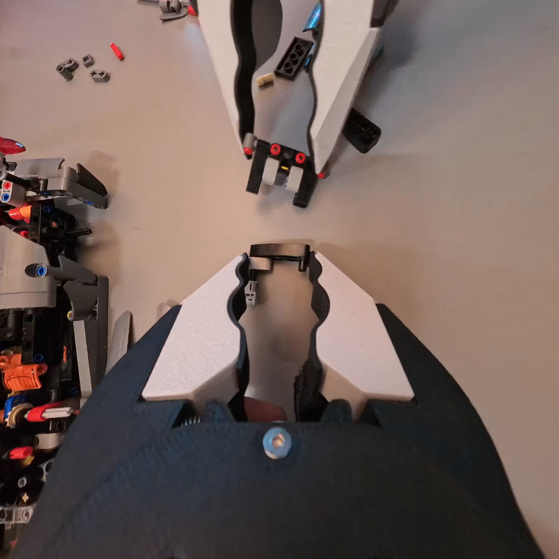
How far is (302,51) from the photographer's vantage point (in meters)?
0.174

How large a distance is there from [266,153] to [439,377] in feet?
0.462

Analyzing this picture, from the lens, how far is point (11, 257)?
0.126 meters

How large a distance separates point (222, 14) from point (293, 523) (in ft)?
0.572

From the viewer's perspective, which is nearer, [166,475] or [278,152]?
[166,475]

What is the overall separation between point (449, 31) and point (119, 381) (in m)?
0.278

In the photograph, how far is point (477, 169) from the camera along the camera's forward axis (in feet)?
0.489

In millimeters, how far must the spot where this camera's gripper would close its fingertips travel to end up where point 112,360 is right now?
130

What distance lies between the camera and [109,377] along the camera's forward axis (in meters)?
0.066

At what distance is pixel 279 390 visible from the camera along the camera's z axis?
5.71 inches

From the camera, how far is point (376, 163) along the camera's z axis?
0.518 ft

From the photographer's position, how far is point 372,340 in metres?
0.077

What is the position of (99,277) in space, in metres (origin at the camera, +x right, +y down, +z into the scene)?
(-0.125, -0.001, 0.163)

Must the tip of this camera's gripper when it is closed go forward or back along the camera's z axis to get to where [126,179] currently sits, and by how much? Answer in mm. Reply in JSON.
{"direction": "forward", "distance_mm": 28}

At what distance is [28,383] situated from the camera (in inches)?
5.75

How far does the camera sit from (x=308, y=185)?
5.94 inches

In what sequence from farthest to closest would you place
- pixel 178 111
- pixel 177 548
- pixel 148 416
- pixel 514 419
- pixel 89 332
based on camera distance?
pixel 178 111 > pixel 89 332 > pixel 514 419 > pixel 148 416 > pixel 177 548

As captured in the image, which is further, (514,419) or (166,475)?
(514,419)

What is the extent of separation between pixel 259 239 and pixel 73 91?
0.211m

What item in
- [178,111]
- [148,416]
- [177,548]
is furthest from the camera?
[178,111]

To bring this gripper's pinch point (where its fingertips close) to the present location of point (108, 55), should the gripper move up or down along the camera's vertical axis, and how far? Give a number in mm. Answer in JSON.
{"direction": "up", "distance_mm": 175}

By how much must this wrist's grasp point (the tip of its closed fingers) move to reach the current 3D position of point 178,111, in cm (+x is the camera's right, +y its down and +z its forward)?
(-7.9, -11.6, 3.1)

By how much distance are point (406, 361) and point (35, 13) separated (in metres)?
0.405

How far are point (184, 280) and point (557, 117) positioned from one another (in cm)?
26.1

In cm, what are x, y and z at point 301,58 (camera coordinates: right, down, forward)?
(1.6, -16.2, 17.2)

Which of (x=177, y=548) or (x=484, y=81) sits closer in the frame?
(x=177, y=548)

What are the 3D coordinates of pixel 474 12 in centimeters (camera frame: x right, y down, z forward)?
(13.6, -18.6, 16.4)
